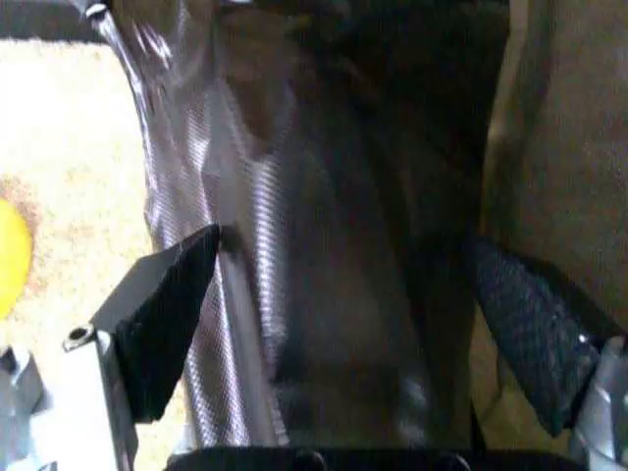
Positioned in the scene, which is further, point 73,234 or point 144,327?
point 73,234

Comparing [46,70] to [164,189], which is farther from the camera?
[46,70]

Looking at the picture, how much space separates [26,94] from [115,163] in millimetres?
116

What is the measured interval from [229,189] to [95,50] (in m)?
0.388

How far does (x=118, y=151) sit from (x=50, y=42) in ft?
0.442

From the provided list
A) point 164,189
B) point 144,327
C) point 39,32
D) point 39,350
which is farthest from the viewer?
point 39,32

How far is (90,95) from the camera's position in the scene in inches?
14.75

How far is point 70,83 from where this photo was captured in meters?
0.373

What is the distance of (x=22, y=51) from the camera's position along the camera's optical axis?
0.371 metres

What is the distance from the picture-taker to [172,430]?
1.003 ft

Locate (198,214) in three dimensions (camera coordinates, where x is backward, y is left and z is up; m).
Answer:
(-0.138, 0.050, 0.008)

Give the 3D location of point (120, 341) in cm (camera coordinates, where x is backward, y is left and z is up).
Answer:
(-7.3, 4.5, -1.8)

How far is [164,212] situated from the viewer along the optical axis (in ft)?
0.487

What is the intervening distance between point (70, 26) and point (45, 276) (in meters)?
0.221

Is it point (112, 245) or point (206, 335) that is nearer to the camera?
point (206, 335)

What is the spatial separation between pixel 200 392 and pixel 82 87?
387mm

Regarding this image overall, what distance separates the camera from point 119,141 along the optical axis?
1.215 feet

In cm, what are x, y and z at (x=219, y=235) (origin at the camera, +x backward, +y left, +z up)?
(-12.7, 3.8, 0.1)

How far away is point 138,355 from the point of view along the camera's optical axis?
0.251ft

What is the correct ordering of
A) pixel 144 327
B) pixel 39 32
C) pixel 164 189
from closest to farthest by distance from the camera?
1. pixel 144 327
2. pixel 164 189
3. pixel 39 32

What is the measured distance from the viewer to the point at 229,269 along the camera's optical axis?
12.5 centimetres

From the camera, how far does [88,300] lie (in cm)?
32.8

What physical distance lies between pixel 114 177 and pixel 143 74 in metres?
0.254
